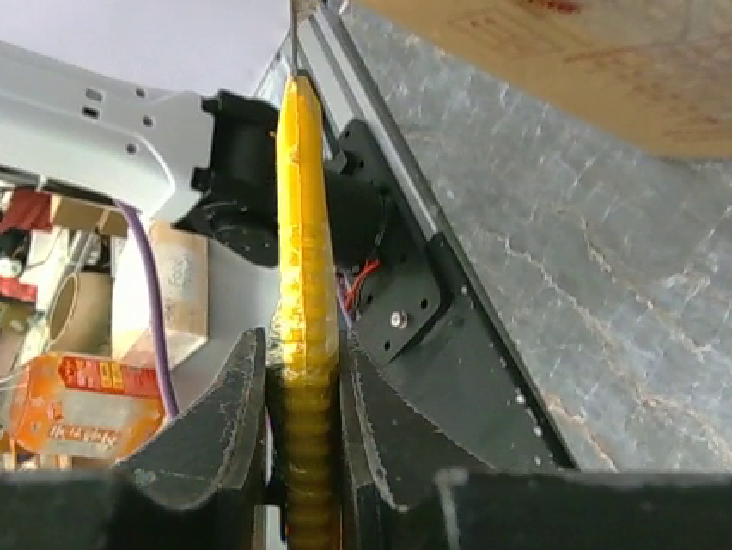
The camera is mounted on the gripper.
Operator: Out of point (289, 167) and point (165, 435), which one is the farther away?
Robot: point (289, 167)
Operator: Point (353, 95) vs point (435, 150): is the first one nearer the camera?
Robot: No
Operator: Estimate depth: point (54, 136). Use mm. Leave out the unit.
Robot: 325
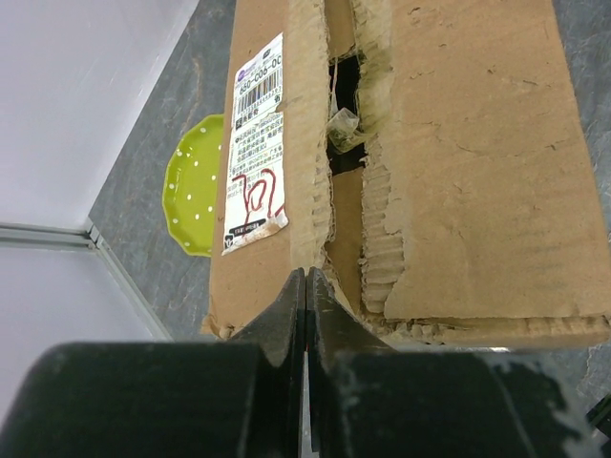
Operator: Out of point (304, 71) and point (318, 240), which one is the farther away?
Robot: point (304, 71)
Operator: Point (239, 53) vs point (3, 365): is the first one nearer the camera?
Robot: Yes
Operator: Estimate depth: point (17, 175). Use mm. Leave out the unit.
Robot: 586
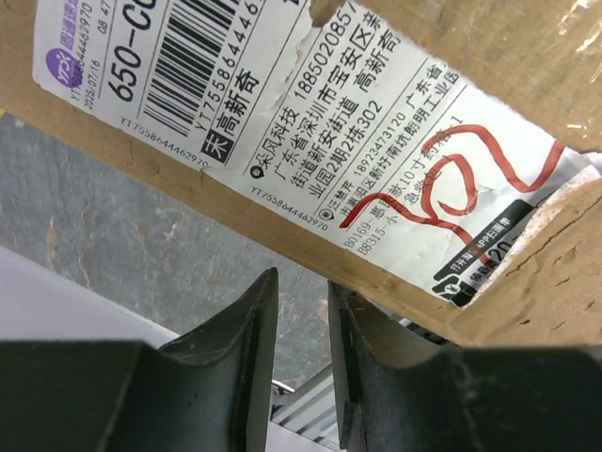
Operator: Out of point (296, 335) and point (249, 374), which one is the farther away?
Robot: point (296, 335)
Operator: Point (487, 421) vs point (337, 285): is the first one nearer the camera?
Robot: Yes
Operator: Estimate depth: point (17, 285). Use mm. Leave out the unit.
Robot: 413
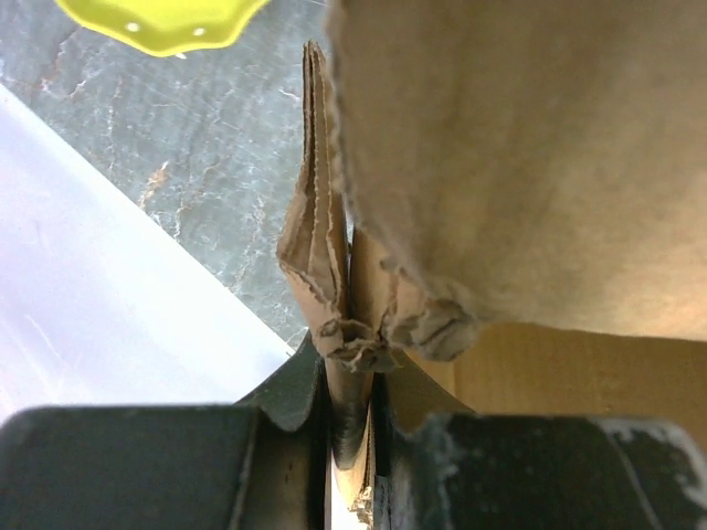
Operator: Out of point (118, 106) and point (299, 414), which one is the farther away?
Robot: point (118, 106)
Operator: Point (294, 87) vs point (39, 218): is the first one nearer the camera?
Robot: Yes
Operator: Estimate depth: point (92, 74). Use mm. Leave out the unit.
Robot: 315
